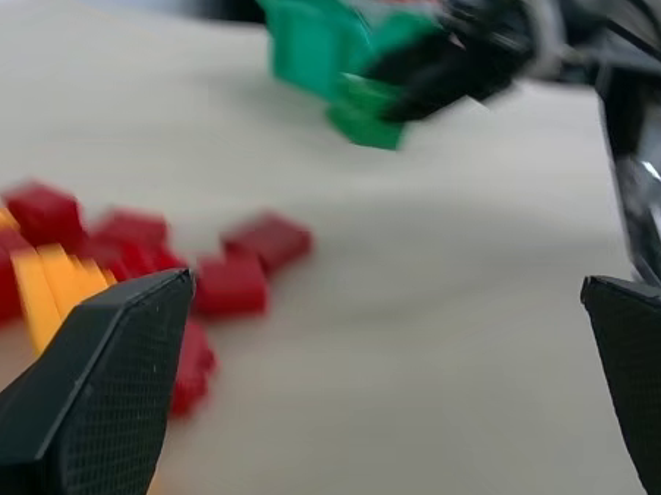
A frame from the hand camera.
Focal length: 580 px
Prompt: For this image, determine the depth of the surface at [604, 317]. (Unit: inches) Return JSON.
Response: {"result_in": 4}

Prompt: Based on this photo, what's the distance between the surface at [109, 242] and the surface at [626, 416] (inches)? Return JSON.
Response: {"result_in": 9}

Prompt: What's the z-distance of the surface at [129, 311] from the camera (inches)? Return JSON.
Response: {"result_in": 3}

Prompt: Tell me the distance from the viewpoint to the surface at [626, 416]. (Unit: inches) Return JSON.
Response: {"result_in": 3}

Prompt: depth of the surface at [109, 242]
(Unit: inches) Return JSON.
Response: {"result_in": 11}

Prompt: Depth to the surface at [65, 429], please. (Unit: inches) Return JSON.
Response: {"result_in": 2}

